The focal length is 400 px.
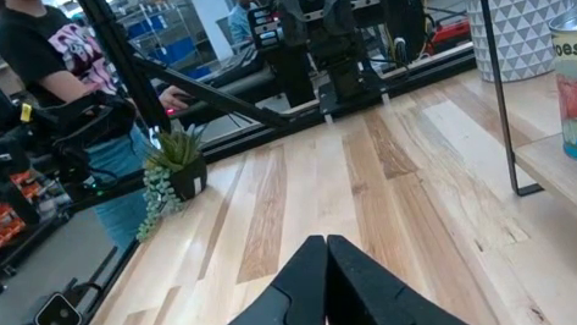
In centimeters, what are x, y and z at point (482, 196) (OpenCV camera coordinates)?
(18.6, 3.2, 37.8)

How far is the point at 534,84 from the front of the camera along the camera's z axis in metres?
0.55

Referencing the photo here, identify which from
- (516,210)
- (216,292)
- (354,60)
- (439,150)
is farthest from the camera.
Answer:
(354,60)

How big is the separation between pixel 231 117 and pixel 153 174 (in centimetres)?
29.6

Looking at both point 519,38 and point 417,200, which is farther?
point 519,38

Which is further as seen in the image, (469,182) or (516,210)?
(469,182)

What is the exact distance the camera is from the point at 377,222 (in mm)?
405

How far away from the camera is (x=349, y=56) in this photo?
697mm

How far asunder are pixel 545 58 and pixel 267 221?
1.463 feet

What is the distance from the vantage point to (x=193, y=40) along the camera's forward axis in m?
4.25

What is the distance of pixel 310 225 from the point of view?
0.45 meters

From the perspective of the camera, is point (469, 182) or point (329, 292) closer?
point (329, 292)

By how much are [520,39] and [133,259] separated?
2.026ft

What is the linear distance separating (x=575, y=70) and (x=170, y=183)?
0.57 metres

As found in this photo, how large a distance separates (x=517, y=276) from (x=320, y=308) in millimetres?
273

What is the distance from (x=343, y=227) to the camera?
422 mm

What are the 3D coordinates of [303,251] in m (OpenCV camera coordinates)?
(0.003, 0.021, 0.093)

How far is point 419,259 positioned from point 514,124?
0.25m

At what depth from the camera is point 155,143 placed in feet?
2.35

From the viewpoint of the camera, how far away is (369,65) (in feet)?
2.40

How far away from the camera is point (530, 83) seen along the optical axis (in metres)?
0.56

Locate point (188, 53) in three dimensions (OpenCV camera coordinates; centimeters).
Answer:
(-105.2, -114.4, 425.0)

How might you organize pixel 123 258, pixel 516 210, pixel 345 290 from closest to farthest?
pixel 345 290 → pixel 516 210 → pixel 123 258
